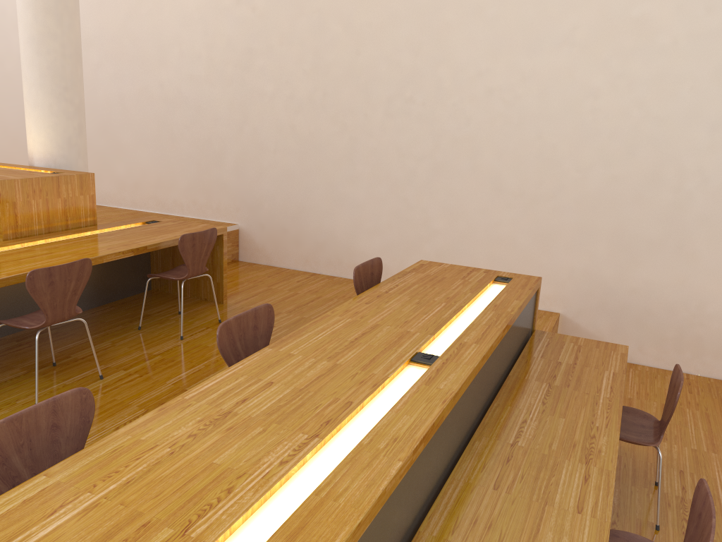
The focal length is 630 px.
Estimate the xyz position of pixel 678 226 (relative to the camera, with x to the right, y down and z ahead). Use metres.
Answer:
(2.35, -0.33, 4.63)

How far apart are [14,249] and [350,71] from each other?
307cm

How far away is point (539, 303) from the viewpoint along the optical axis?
5.17 meters

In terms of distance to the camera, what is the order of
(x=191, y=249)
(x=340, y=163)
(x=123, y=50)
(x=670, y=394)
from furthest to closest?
(x=123, y=50), (x=340, y=163), (x=191, y=249), (x=670, y=394)

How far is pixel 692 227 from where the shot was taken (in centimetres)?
459

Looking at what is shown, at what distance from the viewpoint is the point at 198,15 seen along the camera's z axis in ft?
19.6

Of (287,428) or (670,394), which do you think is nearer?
(287,428)

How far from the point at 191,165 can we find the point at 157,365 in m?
3.19

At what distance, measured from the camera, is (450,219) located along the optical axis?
5341mm

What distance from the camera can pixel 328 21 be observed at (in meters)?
5.44

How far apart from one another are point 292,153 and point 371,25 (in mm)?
1334

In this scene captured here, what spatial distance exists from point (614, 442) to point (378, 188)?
11.6 feet

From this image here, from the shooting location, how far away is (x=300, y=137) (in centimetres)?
578

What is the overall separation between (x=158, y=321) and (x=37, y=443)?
111 inches

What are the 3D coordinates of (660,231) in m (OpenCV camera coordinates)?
(2.24, -0.29, 4.69)

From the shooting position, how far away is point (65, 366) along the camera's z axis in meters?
3.59

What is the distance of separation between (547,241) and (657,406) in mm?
1508

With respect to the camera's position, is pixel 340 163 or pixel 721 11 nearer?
pixel 721 11

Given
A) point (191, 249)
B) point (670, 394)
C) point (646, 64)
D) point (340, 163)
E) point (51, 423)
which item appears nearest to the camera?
point (51, 423)

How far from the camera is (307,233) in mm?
5952

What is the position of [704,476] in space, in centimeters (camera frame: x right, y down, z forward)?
(185, 111, 337)

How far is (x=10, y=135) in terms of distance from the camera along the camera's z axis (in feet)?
24.1

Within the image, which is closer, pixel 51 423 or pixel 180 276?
pixel 51 423
